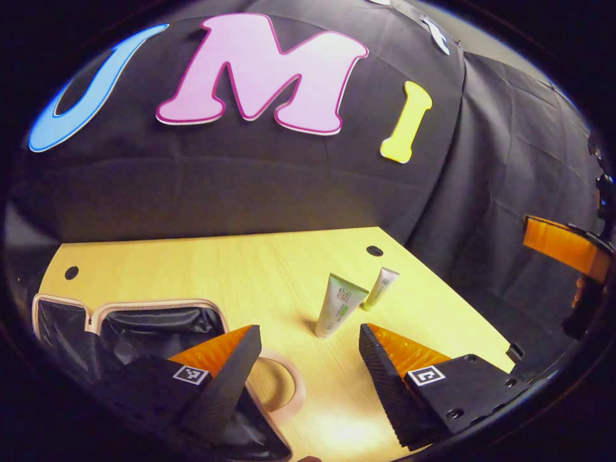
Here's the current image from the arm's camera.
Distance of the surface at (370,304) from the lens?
38.6 centimetres
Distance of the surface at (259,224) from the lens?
49.6 centimetres
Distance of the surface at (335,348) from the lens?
30.5 centimetres
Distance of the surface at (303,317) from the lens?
35.8 centimetres
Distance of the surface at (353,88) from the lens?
31.9 centimetres
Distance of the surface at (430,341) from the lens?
33.0 centimetres
